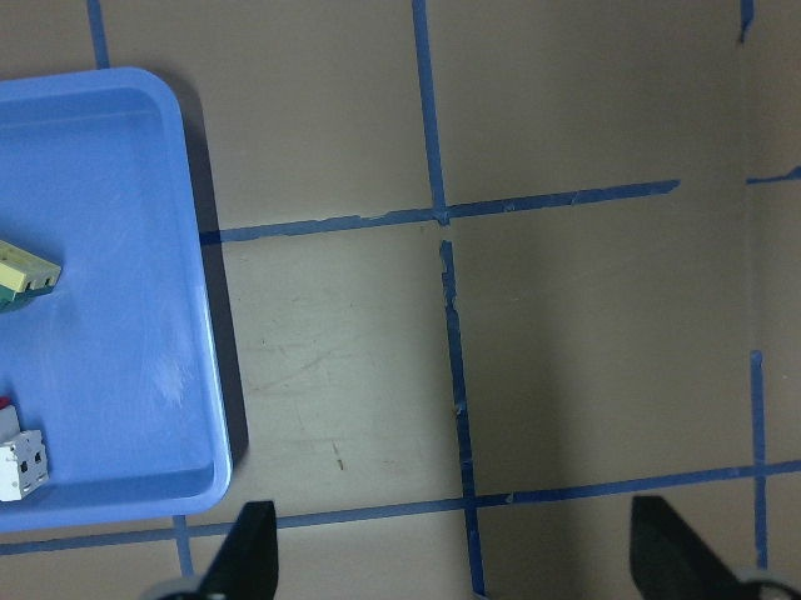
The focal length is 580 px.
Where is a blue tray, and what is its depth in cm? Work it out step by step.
Position in the image: (109, 363)
Opposite edges: (75, 74), (118, 520)
Span in the image = √((118 − 75)² + (520 − 74)²) = 448 px
Physical span ≈ 33.0 cm
Distance from the camera = focal length × physical span ÷ span in the image = 580 × 33.0 ÷ 448 = 42.7 cm
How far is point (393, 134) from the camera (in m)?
0.438
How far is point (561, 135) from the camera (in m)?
0.440
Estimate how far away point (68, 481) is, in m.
0.471
